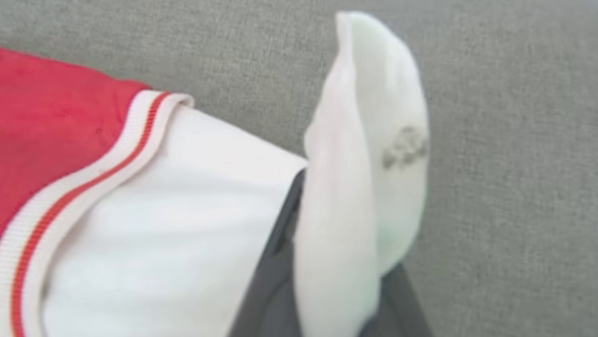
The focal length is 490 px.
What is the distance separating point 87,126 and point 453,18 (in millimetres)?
161

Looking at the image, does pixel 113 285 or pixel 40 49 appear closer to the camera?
pixel 113 285

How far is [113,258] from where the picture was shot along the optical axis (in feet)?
0.508

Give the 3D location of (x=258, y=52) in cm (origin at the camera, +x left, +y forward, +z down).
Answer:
(1.7, 20.2, -4.9)

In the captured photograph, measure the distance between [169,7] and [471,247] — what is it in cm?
15.9

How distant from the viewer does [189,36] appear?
20.3 cm

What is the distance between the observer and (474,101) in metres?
0.199

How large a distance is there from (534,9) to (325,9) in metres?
0.101

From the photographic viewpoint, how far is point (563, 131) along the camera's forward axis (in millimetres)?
196

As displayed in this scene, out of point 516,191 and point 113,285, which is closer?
point 113,285

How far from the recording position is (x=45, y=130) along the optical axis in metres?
0.176

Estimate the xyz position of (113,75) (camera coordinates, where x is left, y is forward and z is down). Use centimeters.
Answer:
(7.3, 19.4, -3.7)

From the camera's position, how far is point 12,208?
16.4 centimetres

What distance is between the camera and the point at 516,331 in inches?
6.73

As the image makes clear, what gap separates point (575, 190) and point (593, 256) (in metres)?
0.027

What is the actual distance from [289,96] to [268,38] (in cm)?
2.9

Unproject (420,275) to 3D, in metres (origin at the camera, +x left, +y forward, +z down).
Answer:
(-0.045, 0.175, 0.039)

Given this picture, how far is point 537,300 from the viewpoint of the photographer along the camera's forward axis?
0.572 ft

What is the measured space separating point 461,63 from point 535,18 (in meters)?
0.049

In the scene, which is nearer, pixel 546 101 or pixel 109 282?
pixel 109 282

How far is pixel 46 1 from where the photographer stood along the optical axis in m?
0.206
